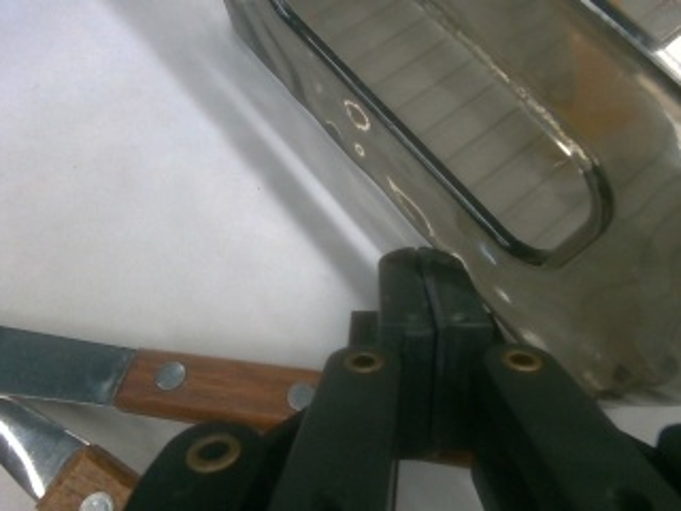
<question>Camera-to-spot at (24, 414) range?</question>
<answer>It's 0.099 metres away.</answer>
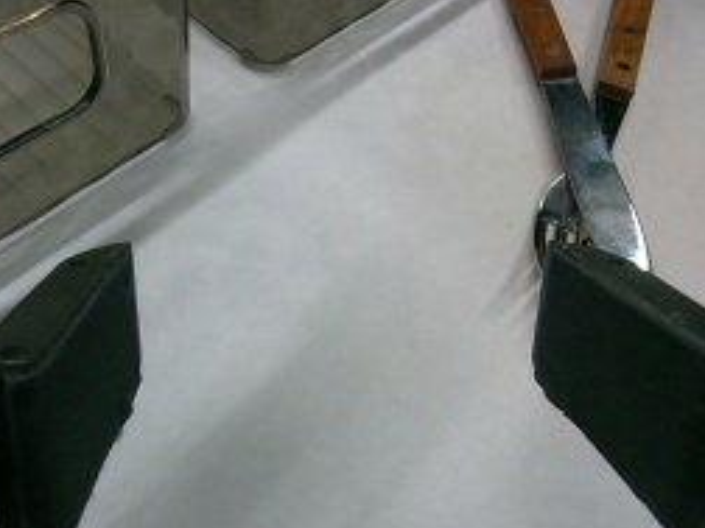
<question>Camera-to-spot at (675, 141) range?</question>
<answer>It's 0.233 metres away.</answer>
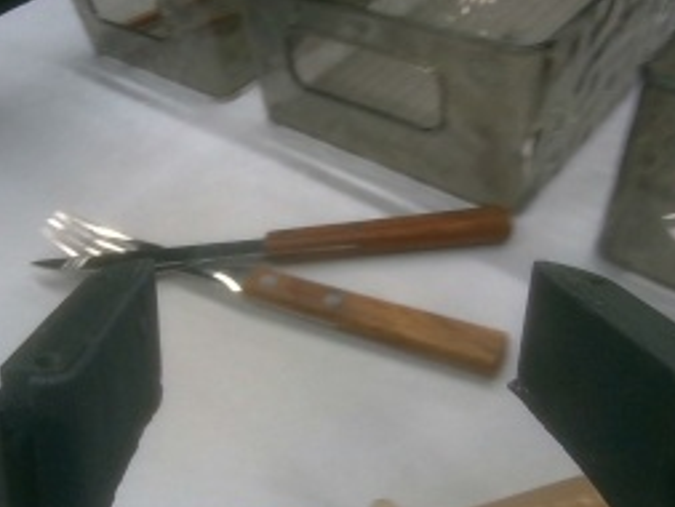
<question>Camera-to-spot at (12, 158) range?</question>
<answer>It's 0.327 metres away.</answer>
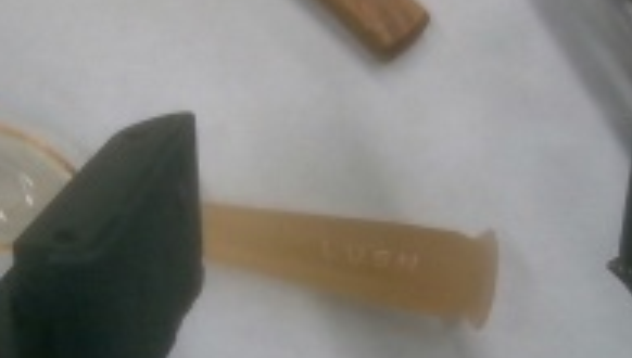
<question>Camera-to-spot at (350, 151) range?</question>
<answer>It's 0.167 metres away.</answer>
